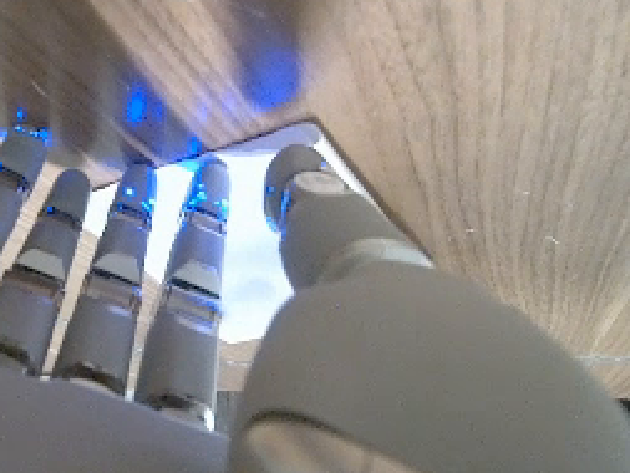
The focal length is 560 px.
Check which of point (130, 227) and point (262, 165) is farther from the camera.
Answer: point (262, 165)
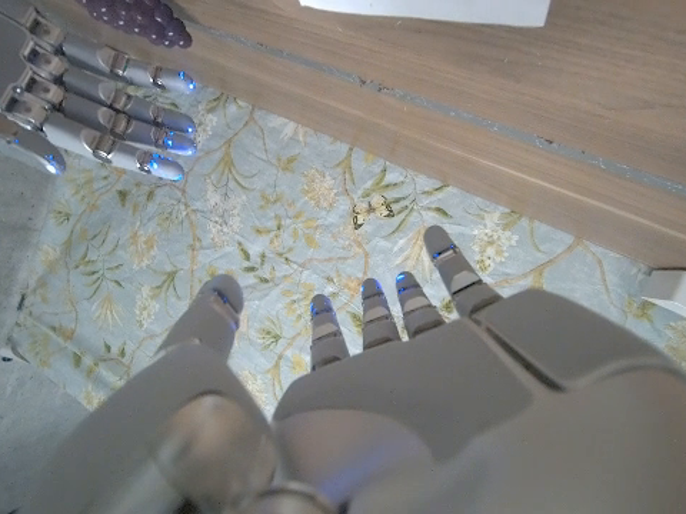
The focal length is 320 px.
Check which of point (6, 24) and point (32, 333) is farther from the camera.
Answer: point (32, 333)
